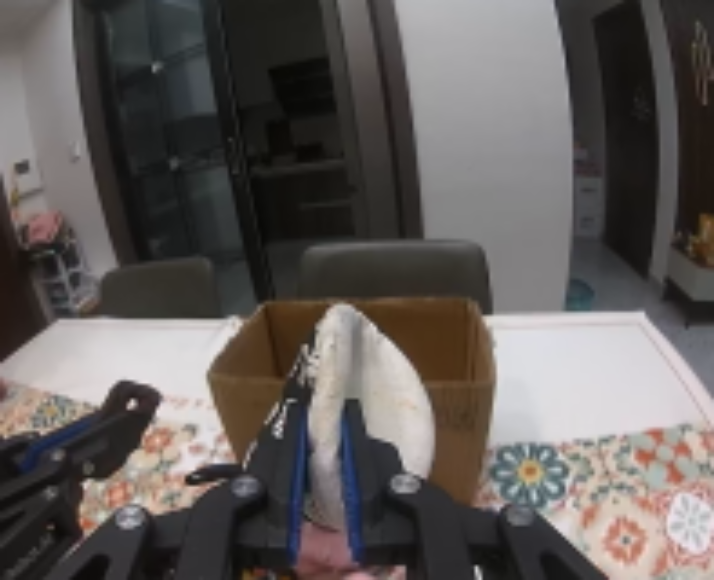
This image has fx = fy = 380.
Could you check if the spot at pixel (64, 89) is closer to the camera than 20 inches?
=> nope
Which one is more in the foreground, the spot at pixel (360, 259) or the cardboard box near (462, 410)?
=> the cardboard box near (462, 410)
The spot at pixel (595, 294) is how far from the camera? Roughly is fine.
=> 84 inches
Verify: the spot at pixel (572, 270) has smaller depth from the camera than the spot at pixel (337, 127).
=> yep
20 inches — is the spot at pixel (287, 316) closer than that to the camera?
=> yep
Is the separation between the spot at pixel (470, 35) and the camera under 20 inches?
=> nope
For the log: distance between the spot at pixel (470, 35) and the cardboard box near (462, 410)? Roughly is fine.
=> 51 inches
